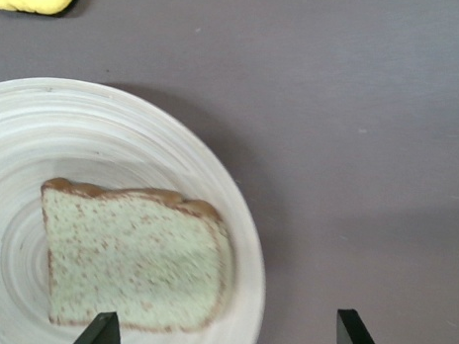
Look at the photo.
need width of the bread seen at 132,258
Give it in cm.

14.0 centimeters

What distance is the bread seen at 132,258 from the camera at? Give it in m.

0.281 meters

